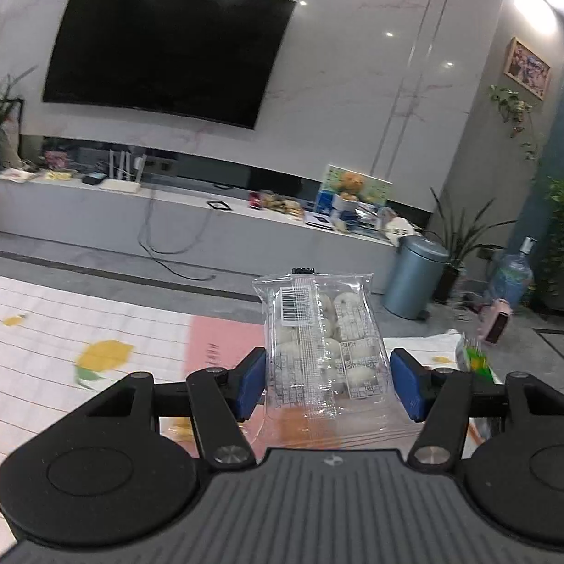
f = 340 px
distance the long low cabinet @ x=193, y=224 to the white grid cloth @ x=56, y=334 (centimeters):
110.1
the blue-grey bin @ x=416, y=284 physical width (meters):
0.253
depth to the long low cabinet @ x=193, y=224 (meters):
1.456
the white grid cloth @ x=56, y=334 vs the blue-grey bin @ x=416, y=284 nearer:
white grid cloth
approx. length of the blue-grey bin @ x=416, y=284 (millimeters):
428
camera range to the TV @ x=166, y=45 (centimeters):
115.9
